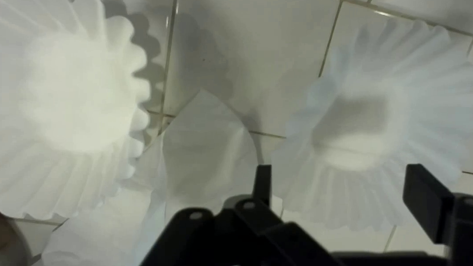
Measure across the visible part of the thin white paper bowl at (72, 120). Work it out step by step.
Actual span ≈ 13.4 cm
Edges: (72, 2), (72, 215)
Apparent span = 215 - 2 = 213 px
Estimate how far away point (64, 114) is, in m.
0.243
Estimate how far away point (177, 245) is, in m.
0.098
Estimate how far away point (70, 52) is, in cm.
22.8
